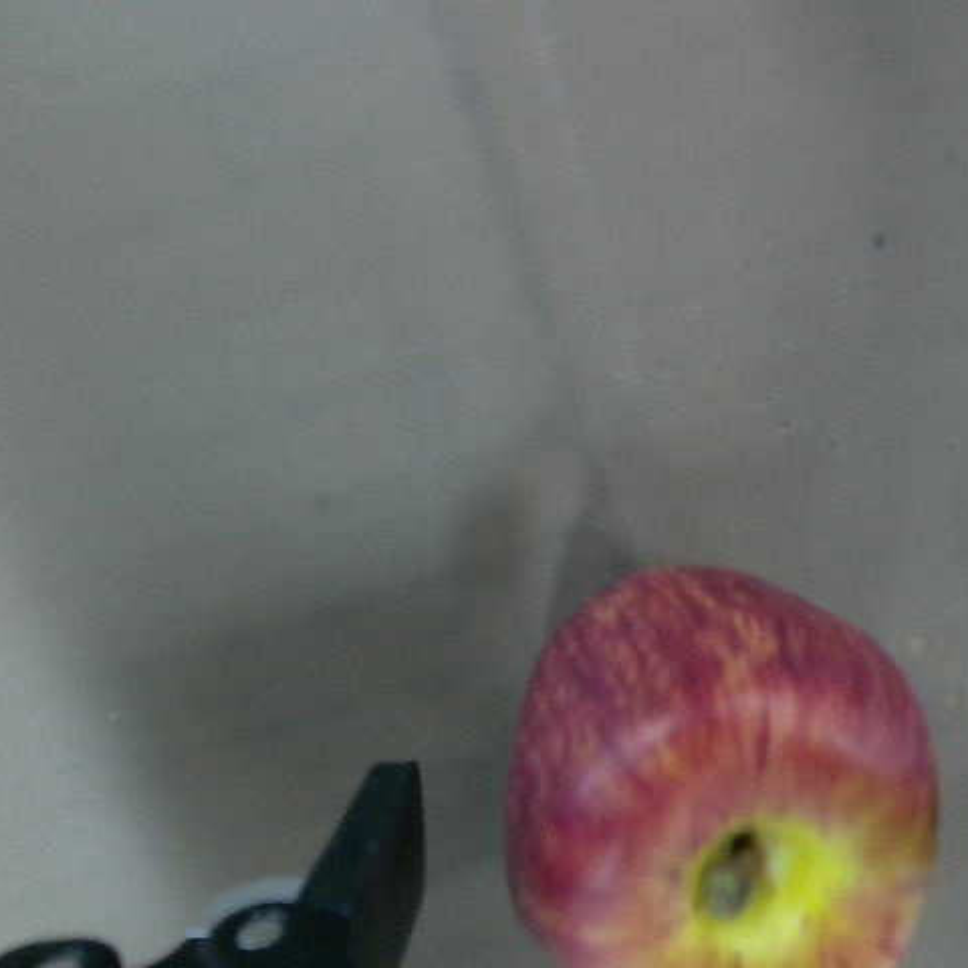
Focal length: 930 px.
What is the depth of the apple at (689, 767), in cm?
14.1
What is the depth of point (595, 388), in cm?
18.6
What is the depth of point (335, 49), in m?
0.173
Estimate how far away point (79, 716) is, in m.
0.194
